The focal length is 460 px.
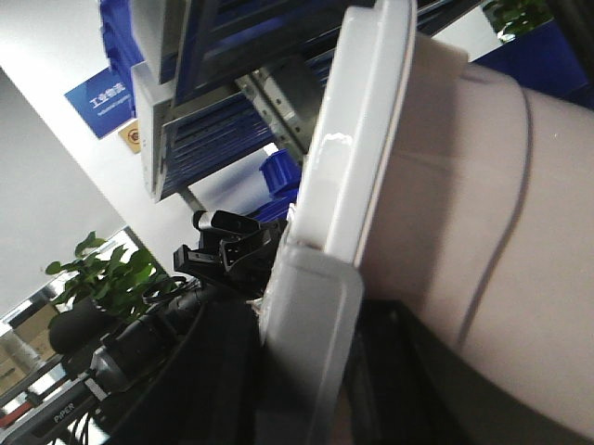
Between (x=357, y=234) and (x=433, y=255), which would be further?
(x=433, y=255)

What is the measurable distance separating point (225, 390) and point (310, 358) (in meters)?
0.019

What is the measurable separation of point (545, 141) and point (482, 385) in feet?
0.222

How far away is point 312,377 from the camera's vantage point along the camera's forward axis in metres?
0.087

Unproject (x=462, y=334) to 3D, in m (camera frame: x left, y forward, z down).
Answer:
(-0.039, 0.110, 0.030)

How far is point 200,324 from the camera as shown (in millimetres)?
92

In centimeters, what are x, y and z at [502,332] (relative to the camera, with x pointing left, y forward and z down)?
(-4.8, 11.0, 3.0)

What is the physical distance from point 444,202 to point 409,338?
37mm

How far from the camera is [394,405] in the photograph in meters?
0.072

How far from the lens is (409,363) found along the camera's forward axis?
0.269ft

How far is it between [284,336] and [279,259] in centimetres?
1.5

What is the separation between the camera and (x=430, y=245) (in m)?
0.111

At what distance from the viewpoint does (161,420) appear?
0.221 ft

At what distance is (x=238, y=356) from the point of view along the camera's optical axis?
0.081 meters

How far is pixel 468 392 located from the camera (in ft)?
0.235

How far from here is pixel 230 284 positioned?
47.0cm

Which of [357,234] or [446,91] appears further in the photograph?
[446,91]

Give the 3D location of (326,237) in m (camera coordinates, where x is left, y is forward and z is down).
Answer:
(-0.005, 0.089, 0.006)

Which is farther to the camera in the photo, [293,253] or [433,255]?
[433,255]

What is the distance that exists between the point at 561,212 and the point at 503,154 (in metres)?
0.020
